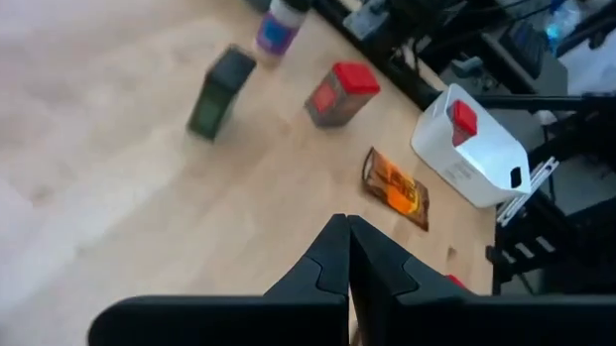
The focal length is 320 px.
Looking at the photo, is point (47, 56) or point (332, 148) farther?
point (332, 148)

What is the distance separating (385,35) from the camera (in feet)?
1.89

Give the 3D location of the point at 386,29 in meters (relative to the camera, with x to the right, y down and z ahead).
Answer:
(0.140, -0.257, 0.573)

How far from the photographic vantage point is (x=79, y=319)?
218 millimetres

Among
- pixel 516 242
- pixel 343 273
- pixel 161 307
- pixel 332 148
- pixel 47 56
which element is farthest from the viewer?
pixel 516 242

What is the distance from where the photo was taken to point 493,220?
0.55 m

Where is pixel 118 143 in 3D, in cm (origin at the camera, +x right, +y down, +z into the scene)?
(-17.1, -2.7, 29.1)

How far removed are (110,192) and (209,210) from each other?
82 millimetres

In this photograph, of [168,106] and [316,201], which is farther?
[316,201]

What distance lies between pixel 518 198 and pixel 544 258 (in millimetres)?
226

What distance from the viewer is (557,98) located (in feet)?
1.73

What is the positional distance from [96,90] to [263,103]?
177 mm

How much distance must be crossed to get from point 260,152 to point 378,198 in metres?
0.17

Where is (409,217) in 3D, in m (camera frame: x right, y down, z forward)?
(0.139, 0.062, 0.440)

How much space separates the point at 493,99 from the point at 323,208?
40.3 cm

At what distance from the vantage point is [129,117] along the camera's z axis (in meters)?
0.31

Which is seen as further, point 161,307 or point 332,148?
point 332,148

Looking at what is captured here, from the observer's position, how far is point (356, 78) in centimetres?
39.6

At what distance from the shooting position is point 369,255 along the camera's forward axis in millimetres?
73

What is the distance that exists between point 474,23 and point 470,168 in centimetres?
61.5

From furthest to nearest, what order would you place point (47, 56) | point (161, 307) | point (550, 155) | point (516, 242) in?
1. point (516, 242)
2. point (550, 155)
3. point (47, 56)
4. point (161, 307)

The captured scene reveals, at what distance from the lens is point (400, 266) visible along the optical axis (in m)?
0.07

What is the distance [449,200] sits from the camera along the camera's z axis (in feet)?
1.69
